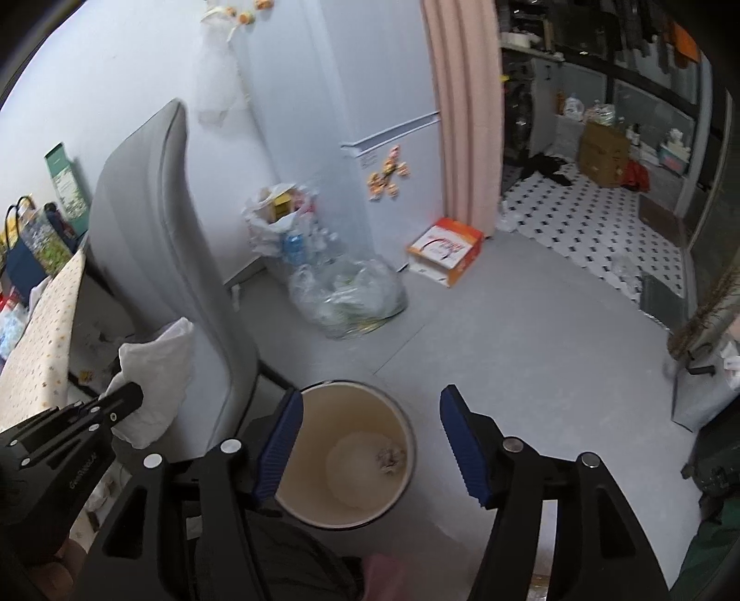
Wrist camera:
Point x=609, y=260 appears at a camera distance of 100.9 centimetres.
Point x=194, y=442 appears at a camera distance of 40.3 centimetres.
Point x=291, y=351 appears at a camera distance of 102.2 centimetres.
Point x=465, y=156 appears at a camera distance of 91.1 centimetres.
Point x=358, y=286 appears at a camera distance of 87.6 centimetres.
